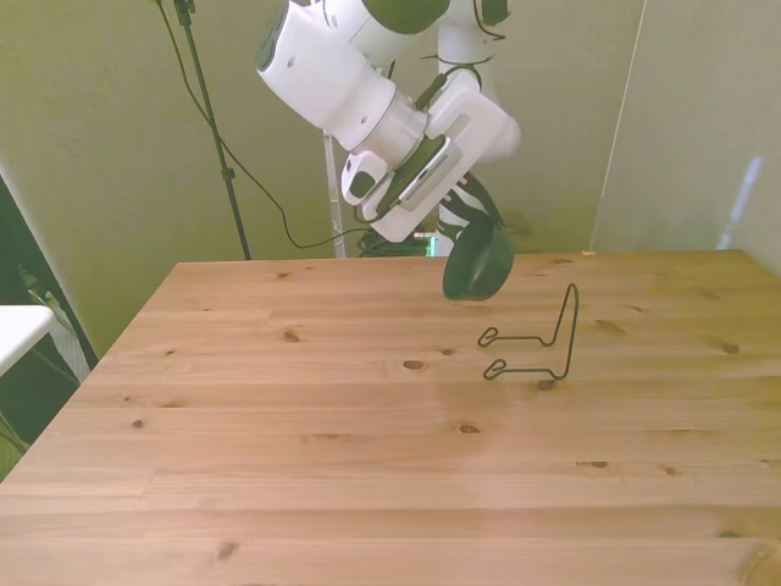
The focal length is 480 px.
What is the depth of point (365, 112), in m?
0.48
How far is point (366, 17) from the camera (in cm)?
47.1
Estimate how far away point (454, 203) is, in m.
0.59
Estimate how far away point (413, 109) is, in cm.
50.5
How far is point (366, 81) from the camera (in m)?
0.48
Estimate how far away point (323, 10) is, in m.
0.50
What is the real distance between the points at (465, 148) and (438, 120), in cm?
4.6
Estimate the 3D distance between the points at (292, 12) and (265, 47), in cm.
3.9
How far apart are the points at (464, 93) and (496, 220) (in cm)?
16.7
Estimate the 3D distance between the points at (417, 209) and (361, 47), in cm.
18.5
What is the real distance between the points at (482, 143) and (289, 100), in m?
0.21
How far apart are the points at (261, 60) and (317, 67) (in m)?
0.06
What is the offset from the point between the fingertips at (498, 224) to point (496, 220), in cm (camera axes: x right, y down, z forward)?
-0.7, -0.2, -1.7
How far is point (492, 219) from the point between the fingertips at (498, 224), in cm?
2.2
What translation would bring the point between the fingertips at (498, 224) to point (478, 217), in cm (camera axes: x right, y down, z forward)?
-3.0, -0.4, -2.2
